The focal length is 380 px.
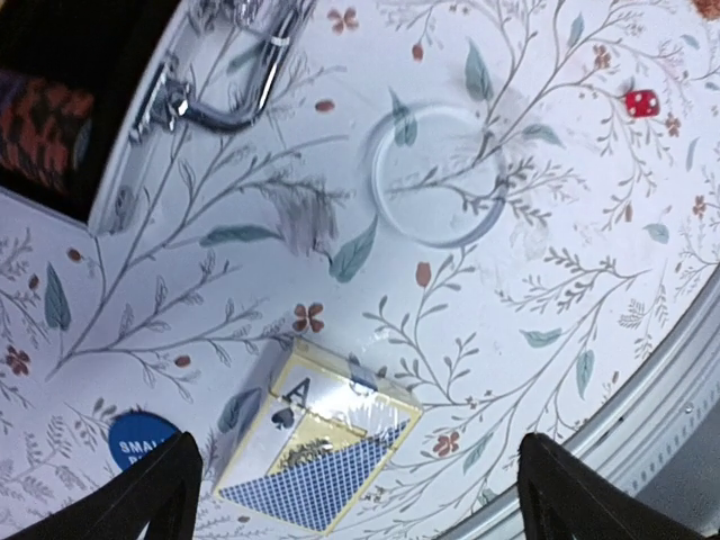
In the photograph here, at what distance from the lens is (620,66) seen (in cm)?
16.8

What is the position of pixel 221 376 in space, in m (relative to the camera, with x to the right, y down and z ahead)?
(-0.063, 0.051, 0.164)

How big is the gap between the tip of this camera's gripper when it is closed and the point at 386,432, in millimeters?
70

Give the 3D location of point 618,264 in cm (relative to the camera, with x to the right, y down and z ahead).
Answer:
(15.2, 0.0, 18.8)

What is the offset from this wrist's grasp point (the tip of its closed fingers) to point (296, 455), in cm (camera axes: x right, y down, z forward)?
(-2.7, 3.2, 6.0)

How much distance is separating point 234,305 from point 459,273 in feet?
0.334

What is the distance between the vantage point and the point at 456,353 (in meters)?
0.180

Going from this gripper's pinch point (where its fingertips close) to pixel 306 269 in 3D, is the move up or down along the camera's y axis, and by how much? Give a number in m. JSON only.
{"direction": "up", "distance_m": 0.050}

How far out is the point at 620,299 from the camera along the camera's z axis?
193 millimetres

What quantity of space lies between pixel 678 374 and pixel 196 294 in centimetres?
33.2

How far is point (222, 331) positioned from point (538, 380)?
0.548ft

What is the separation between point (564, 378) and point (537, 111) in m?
0.148

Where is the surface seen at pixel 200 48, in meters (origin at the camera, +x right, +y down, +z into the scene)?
(-0.066, -0.092, 0.136)

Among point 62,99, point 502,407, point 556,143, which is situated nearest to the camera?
point 62,99

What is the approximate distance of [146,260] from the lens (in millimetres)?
150

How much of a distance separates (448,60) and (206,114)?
0.354ft

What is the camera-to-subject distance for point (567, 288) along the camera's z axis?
7.26 inches

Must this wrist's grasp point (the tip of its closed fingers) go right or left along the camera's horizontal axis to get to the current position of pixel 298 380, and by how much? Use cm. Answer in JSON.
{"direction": "left", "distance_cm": 2.4}

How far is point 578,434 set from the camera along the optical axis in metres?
0.206

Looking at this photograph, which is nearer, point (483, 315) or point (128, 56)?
point (128, 56)

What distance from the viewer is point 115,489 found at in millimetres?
60

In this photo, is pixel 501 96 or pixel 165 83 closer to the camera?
pixel 165 83

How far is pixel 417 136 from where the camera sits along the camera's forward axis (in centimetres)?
15.4

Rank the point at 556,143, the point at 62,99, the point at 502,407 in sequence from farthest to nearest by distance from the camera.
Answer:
the point at 502,407, the point at 556,143, the point at 62,99

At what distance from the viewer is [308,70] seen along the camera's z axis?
0.147 m

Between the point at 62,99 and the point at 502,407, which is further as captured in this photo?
the point at 502,407

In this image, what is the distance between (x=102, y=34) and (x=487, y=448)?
0.913 ft
